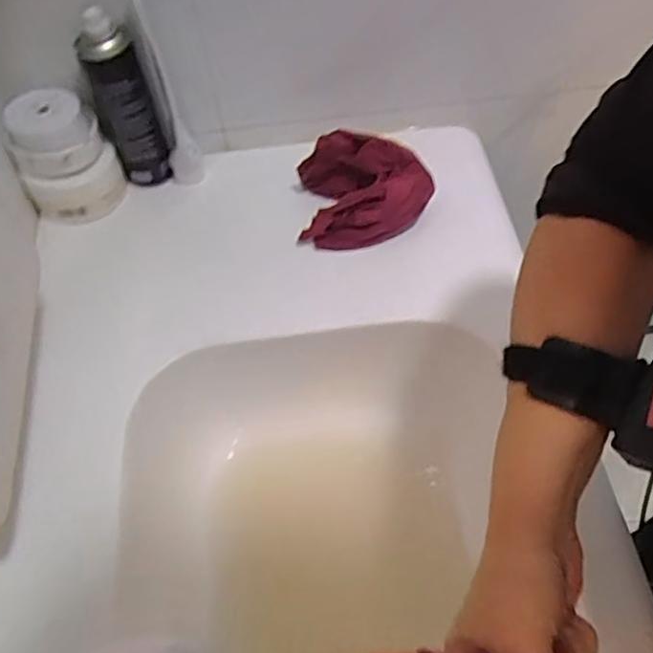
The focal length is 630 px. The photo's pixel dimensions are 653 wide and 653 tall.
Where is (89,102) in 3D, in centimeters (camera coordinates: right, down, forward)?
(-22.8, -21.4, 62.8)

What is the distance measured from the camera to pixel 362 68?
69.4cm

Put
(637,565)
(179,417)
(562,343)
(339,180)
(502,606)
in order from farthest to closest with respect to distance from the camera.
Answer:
(339,180)
(179,417)
(637,565)
(562,343)
(502,606)

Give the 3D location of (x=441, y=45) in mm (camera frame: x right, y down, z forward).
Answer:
(125, -304, 704)

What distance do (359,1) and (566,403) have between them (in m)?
0.51

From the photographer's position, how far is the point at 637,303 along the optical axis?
0.35 metres

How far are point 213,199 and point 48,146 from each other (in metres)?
0.17

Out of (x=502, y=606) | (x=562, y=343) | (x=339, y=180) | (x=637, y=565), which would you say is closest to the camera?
(x=502, y=606)

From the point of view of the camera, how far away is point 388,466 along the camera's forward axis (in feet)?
2.15

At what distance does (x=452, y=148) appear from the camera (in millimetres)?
714

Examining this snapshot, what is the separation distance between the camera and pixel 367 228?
0.62 meters

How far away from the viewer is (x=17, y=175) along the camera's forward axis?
63.6cm

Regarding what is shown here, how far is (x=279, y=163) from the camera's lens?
28.36 inches

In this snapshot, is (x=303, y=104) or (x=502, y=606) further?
(x=303, y=104)

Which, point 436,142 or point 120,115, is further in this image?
point 436,142

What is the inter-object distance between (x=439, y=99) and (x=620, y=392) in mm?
497

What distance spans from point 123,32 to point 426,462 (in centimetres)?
50.7

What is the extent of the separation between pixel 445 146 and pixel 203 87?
26.6cm

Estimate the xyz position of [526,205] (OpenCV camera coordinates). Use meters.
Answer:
(0.259, -0.156, 0.823)

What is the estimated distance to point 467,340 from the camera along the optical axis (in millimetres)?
602

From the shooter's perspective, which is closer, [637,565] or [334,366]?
[637,565]

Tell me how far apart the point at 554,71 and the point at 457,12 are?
12.8 centimetres

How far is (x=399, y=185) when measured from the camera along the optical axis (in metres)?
0.61
